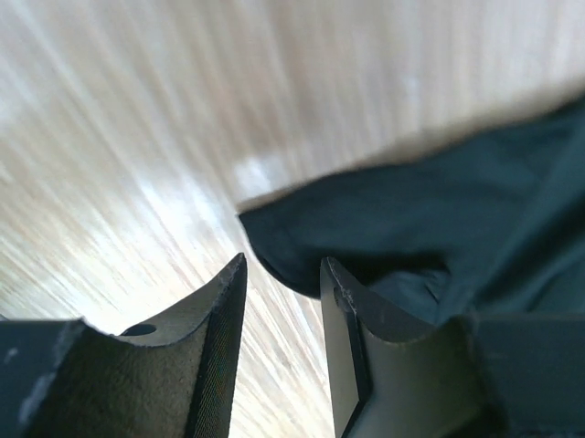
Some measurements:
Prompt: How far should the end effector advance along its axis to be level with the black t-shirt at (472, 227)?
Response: The black t-shirt at (472, 227): 3.4 centimetres.

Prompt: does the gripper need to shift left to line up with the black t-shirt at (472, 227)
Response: No.

